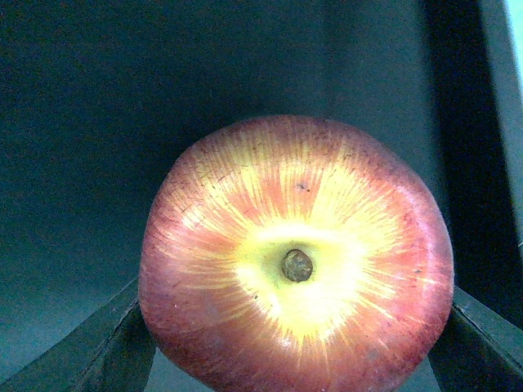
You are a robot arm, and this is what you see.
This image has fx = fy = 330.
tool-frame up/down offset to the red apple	Up by 2.5 cm.
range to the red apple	6.7 cm.
